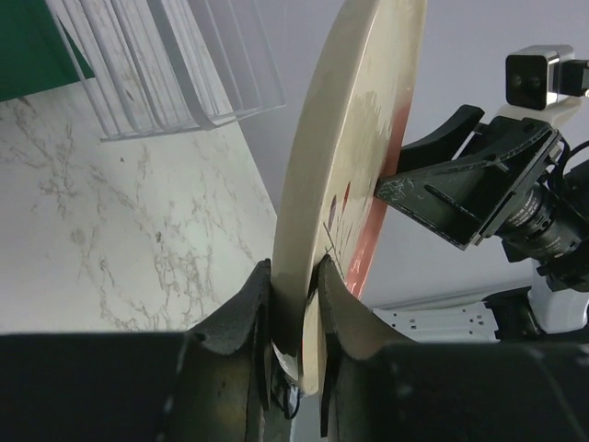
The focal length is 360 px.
> Find the depth of point [253, 359].
about 65mm
> In this picture, how far from the camera is point [338, 324]?
about 81mm
> Would point [40, 81] be farther from the viewpoint than point [90, 245]? True or false?
false
> What is the distance between the camera and point [210, 67]?
about 594mm
